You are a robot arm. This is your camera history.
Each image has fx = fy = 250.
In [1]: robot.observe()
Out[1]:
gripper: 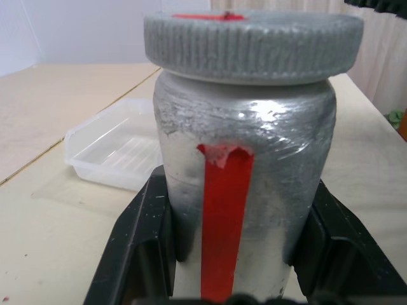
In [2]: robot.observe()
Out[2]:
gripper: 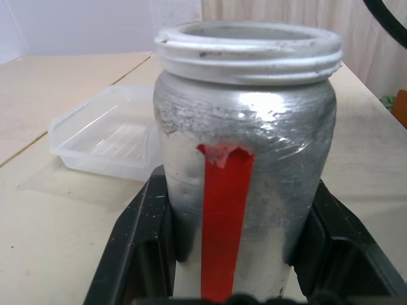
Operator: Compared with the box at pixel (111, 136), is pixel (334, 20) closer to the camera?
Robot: no
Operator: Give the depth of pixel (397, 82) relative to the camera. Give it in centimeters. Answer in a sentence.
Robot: The estimated depth of pixel (397, 82) from the camera is 92.8 centimetres.
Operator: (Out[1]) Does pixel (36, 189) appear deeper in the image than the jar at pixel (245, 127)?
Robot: yes
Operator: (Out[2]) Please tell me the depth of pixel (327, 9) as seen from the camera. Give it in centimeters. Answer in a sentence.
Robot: From where the picture was taken, pixel (327, 9) is about 86.7 centimetres away.
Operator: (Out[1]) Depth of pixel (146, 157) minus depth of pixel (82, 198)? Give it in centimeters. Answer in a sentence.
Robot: The depth gap between pixel (82, 198) and the farther pixel (146, 157) is 4.8 centimetres.
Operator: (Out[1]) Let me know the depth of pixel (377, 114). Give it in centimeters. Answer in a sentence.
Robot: The z-distance from the camera to pixel (377, 114) is 33.7 centimetres.
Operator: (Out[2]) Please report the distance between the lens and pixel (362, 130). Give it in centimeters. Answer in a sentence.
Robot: Pixel (362, 130) sits 26.6 centimetres from the camera.
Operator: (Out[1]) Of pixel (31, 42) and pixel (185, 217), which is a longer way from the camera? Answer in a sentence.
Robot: Between pixel (31, 42) and pixel (185, 217), the greater distance from the camera belongs to pixel (31, 42).
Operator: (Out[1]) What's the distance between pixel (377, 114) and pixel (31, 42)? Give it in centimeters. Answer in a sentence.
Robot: As the crow flies, pixel (377, 114) to pixel (31, 42) is 81.8 centimetres.
